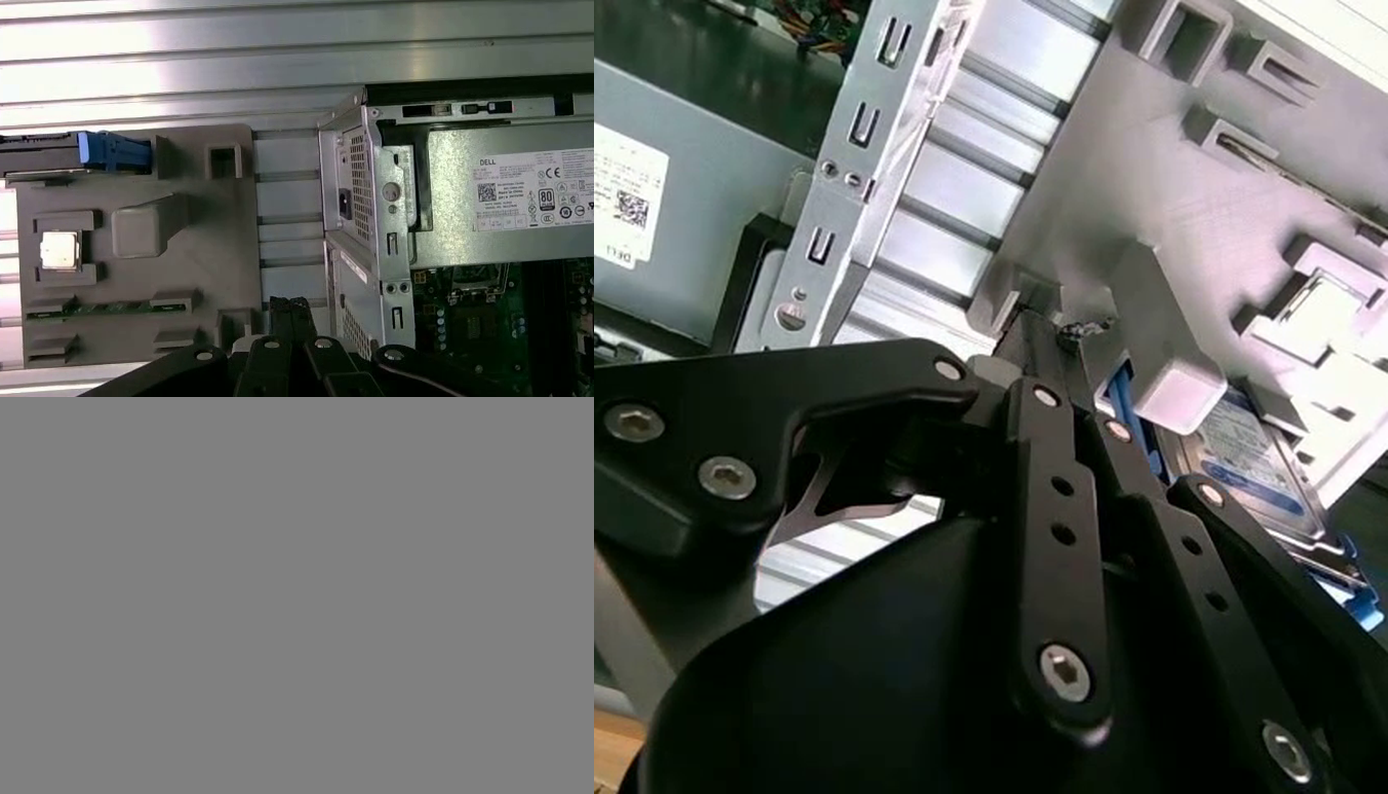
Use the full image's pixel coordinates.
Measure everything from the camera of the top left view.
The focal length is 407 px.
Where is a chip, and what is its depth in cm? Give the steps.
Pixel: (58, 251)
Edges: (40, 251), (78, 251)
Size in pixels = 78 - 40 = 38 px
Real size ≈ 3.3 cm
Distance from the camera = focal length · real size / size in pixels = 407 · 3.3 / 38 = 35.3 cm
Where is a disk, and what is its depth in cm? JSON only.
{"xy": [40, 153], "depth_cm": 22.2}
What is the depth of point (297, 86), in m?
0.382
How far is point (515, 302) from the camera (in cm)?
36.2
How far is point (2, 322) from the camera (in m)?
0.369
